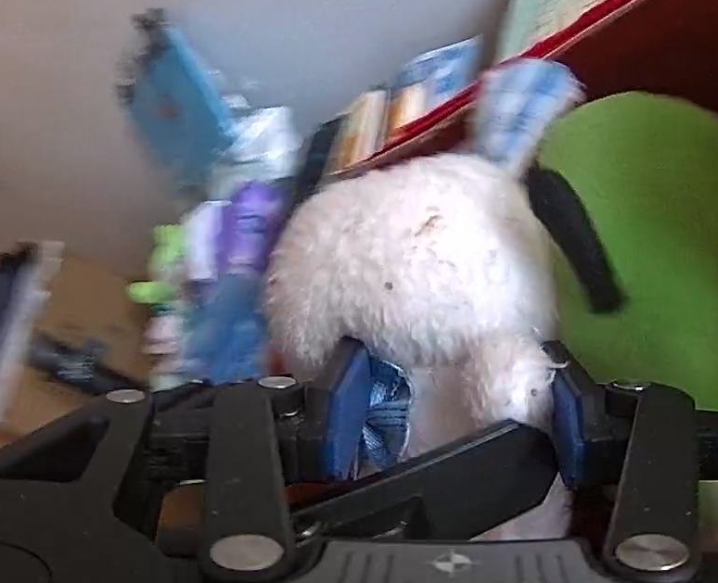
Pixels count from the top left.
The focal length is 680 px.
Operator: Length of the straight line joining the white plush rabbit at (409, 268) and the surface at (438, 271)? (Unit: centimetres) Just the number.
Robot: 0.5
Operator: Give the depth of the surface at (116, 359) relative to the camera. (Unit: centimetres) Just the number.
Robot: 113.1
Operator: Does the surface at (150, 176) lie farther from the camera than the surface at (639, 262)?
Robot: yes
